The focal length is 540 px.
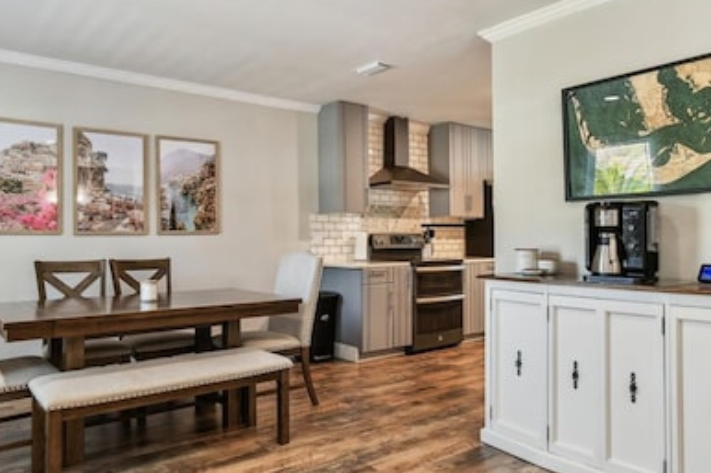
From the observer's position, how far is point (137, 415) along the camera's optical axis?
3253 millimetres

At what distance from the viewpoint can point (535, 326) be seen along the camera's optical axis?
2976 mm

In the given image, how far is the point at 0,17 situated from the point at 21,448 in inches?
99.9

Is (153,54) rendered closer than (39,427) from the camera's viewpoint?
No

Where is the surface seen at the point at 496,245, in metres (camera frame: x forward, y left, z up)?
(3.68, -0.92, -0.06)

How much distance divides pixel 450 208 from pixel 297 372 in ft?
9.21

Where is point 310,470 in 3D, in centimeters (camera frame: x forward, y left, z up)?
(273, 24, -119)

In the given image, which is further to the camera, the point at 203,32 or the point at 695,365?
the point at 203,32

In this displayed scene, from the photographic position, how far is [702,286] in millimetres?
2569

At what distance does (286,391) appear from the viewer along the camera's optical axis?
121 inches

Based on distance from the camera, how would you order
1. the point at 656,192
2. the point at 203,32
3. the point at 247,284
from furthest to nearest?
the point at 247,284, the point at 203,32, the point at 656,192

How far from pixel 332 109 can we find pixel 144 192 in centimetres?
210

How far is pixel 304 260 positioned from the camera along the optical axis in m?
4.00

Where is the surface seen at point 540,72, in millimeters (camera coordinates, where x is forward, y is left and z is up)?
(3411, -1113, 1003)

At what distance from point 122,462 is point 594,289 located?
2552 mm

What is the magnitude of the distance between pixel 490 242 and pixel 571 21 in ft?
13.0

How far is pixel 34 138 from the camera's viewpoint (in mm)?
3813

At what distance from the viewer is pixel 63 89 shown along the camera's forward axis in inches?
156

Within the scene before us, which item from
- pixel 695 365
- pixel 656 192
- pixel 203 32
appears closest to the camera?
pixel 695 365

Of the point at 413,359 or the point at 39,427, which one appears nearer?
the point at 39,427

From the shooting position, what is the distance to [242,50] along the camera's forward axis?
12.6ft

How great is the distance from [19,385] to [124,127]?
7.96ft

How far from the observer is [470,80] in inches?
187
